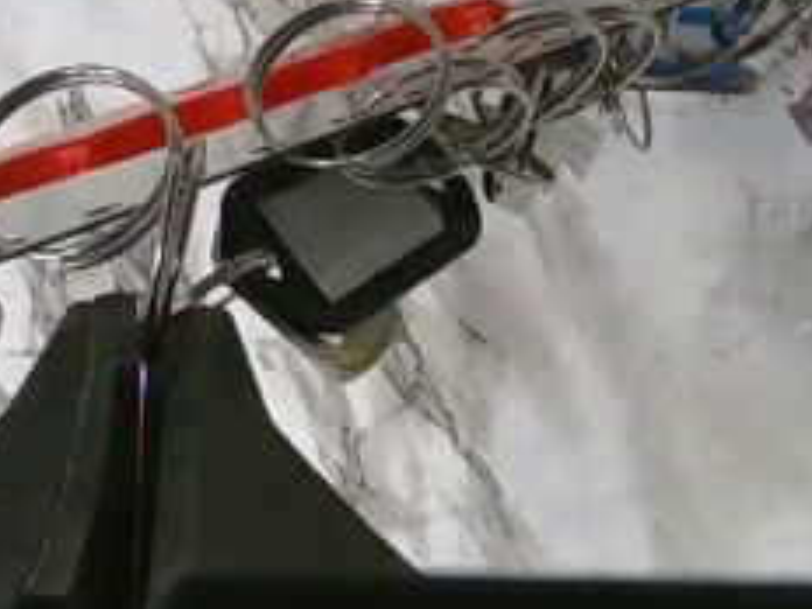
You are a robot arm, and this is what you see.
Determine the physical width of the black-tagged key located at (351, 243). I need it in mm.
17 millimeters
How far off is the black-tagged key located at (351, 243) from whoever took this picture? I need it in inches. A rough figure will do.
6 inches
